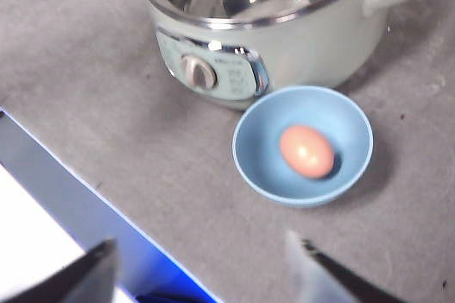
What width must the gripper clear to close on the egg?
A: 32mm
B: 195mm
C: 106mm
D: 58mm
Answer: D
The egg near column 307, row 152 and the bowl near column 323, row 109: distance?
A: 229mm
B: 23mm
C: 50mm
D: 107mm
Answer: C
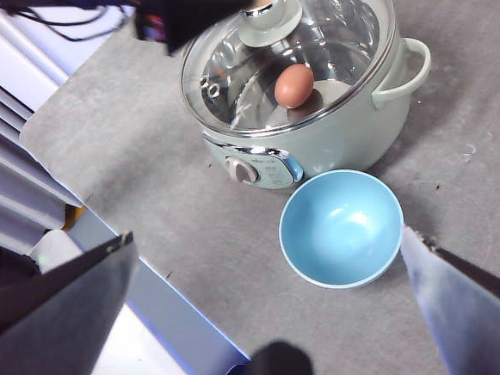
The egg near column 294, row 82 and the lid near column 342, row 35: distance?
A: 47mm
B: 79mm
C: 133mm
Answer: B
